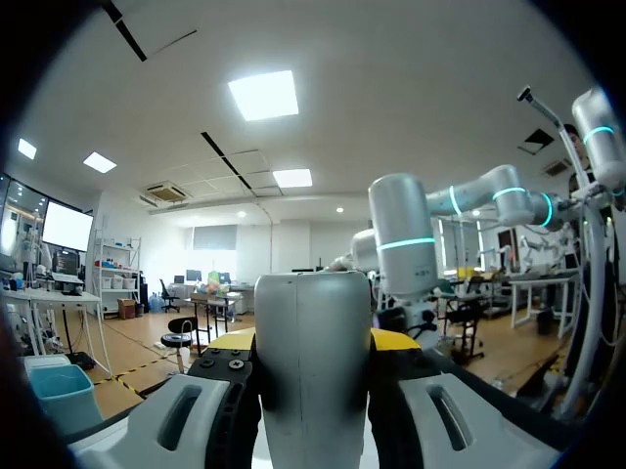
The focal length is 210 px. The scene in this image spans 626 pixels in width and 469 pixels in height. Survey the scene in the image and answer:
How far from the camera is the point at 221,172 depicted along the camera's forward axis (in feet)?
9.661

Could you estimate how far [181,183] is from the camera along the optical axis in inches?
120.73

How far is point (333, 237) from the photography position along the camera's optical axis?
5043 millimetres

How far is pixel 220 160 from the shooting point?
2.610 meters

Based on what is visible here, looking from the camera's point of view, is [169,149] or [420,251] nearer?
[420,251]

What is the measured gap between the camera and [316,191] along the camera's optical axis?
3976 millimetres

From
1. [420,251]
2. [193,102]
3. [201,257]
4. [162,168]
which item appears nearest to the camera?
[420,251]

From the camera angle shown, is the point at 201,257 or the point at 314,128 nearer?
the point at 314,128

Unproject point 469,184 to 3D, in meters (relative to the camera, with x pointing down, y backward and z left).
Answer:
(-0.191, -0.530, -0.498)

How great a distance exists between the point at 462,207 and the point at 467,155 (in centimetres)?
281.1

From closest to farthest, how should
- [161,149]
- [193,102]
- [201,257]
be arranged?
1. [193,102]
2. [161,149]
3. [201,257]

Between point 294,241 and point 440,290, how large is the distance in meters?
3.531

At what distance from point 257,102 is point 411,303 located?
2.060m

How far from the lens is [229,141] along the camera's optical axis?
7.248ft

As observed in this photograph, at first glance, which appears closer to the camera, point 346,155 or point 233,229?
point 346,155

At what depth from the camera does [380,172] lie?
125.48 inches

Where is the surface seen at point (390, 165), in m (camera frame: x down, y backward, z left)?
(-1.192, -2.938, -1.136)

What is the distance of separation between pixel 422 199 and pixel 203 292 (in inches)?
89.42

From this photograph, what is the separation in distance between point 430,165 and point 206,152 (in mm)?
3365

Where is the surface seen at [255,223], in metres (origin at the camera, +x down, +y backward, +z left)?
(-0.472, -5.078, 1.574)

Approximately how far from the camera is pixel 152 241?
398.8cm

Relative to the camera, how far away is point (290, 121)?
200.3 centimetres

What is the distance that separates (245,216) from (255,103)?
11.469 feet
